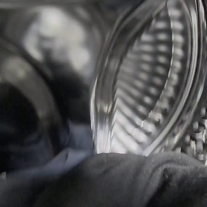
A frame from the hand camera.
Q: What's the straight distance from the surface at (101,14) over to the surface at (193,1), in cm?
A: 19.8 cm
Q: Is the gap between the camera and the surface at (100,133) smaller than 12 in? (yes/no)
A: yes
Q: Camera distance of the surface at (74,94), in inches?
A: 7.0 in
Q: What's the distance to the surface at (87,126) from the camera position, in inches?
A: 7.8 in
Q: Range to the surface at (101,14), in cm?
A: 16.3 cm
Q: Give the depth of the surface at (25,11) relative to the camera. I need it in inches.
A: 5.4 in
